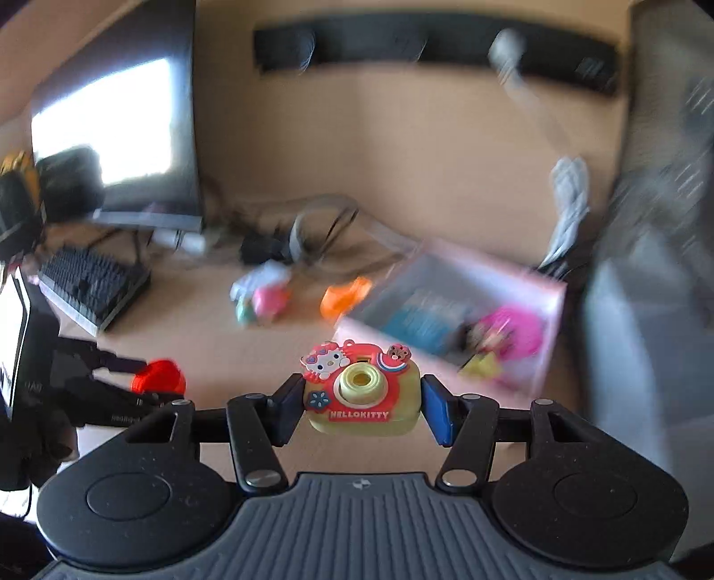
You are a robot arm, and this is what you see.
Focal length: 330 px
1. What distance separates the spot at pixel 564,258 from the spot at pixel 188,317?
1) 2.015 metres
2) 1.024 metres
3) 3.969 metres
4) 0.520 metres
4
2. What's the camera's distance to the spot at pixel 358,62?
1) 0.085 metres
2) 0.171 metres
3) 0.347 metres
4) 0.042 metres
3
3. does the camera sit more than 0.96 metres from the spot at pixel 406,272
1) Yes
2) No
2
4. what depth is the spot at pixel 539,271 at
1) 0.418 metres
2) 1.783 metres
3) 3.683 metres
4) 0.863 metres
1
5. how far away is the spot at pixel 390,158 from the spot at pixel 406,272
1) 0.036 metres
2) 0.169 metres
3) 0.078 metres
2
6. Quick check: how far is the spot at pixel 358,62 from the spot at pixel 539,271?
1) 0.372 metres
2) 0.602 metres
1
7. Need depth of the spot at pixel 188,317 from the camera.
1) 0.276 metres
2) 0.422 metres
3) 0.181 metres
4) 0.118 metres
2
